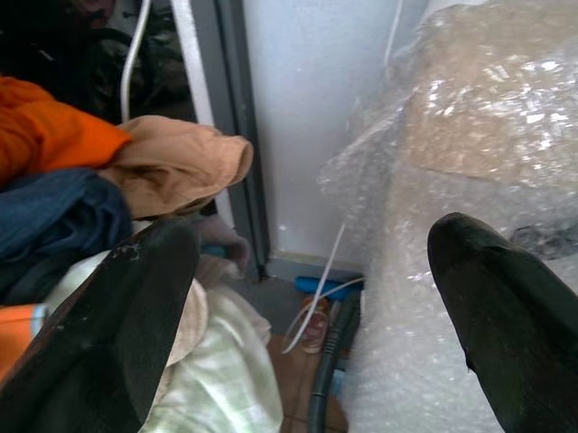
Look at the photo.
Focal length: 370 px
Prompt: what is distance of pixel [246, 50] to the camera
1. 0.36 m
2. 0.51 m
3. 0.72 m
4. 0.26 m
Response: 3

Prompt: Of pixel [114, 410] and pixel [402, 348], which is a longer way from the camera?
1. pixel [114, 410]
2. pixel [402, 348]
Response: 2

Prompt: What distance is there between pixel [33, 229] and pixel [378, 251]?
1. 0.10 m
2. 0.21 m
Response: 2

